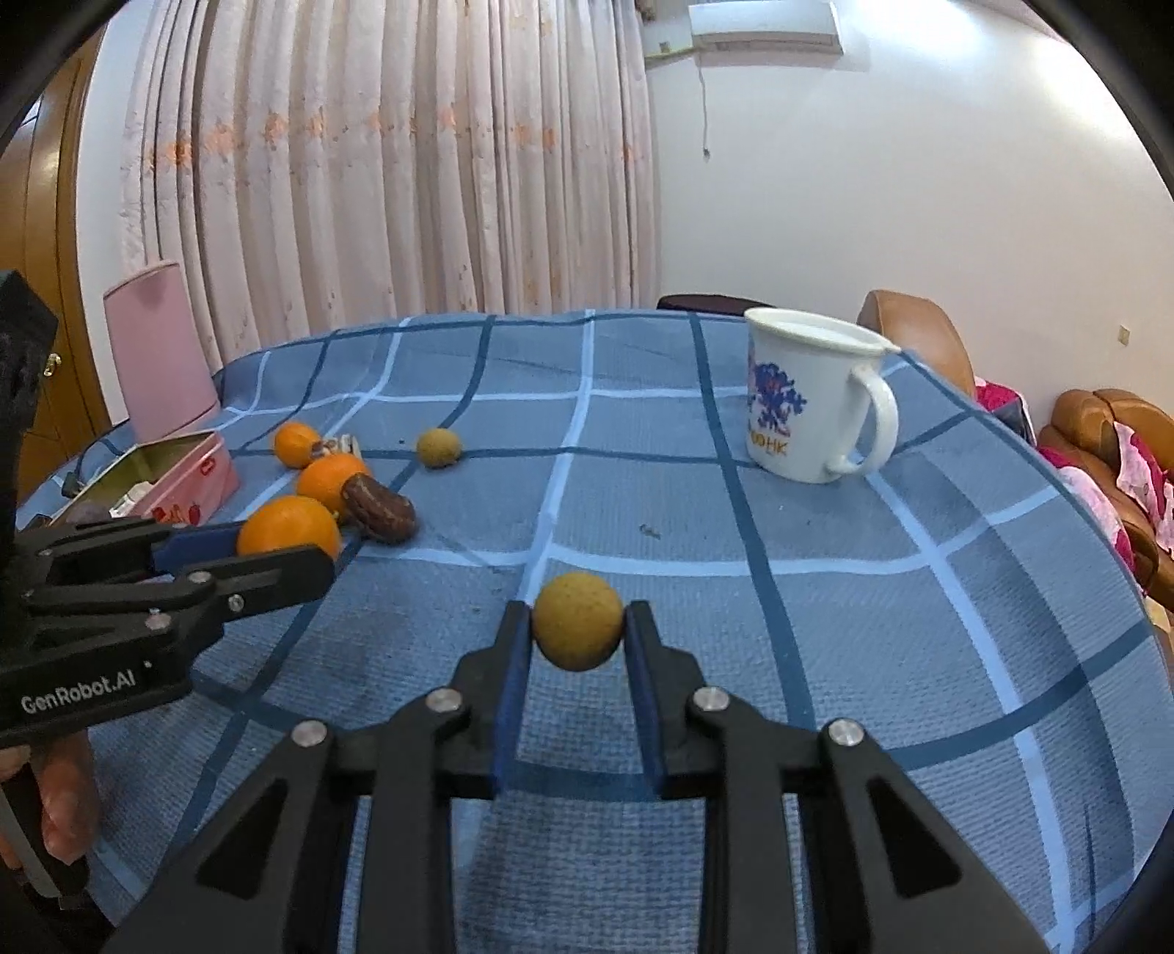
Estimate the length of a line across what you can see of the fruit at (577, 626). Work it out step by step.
Actual size ≈ 2.6 cm
Edge pixels: (577, 572), (577, 671)
Size in pixels = 671 - 572 = 99 px
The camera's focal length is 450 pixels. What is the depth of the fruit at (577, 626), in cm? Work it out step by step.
Distance = focal length · actual size / size in pixels = 450 · 2.6 / 99 = 11.8 cm
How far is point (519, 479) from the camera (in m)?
0.27
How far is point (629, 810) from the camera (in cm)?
11.0
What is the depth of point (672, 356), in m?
0.38
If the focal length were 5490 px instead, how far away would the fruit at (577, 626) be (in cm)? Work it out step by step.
Distance = focal length · actual size / size in pixels = 5490 · 2.6 / 99 = 144.2 cm
